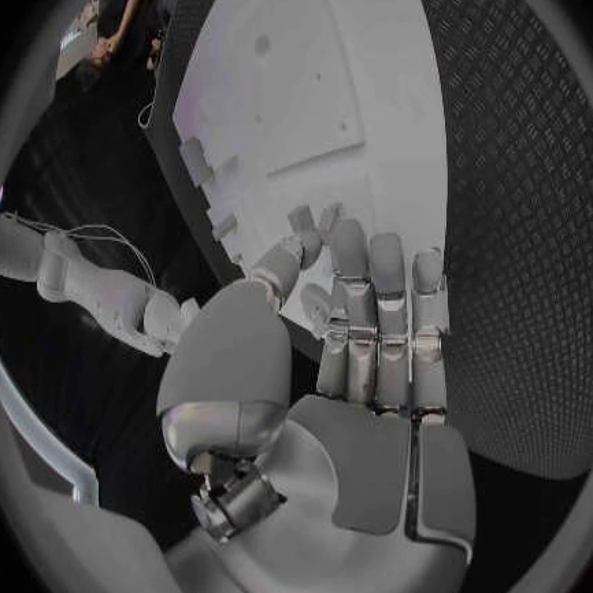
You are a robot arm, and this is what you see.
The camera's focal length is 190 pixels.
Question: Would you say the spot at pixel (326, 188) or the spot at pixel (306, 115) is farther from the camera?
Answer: The spot at pixel (326, 188).

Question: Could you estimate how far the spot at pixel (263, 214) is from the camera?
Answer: 0.214 m.

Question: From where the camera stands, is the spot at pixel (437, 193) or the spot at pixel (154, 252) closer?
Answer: The spot at pixel (437, 193).

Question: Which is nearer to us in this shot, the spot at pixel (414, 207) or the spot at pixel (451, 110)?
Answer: The spot at pixel (451, 110).

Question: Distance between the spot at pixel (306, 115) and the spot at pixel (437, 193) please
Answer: 0.095 m.

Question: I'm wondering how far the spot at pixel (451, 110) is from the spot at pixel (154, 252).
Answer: 1.017 m.

